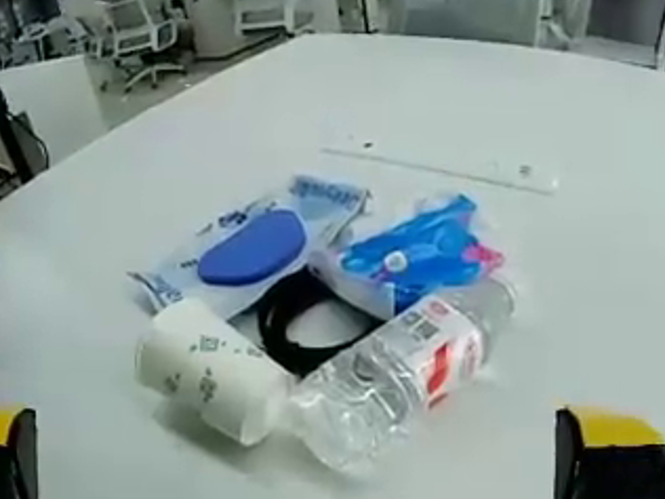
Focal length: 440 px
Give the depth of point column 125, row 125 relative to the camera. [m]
Around 0.778 metres.
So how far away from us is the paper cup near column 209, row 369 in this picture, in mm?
About 247 millimetres from the camera.
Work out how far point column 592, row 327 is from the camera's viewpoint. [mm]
About 303 millimetres from the camera.
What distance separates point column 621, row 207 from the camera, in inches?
16.1 inches or so.
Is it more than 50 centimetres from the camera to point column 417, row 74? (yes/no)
Yes.
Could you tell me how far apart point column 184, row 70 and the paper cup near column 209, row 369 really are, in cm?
I get 451.0 centimetres.
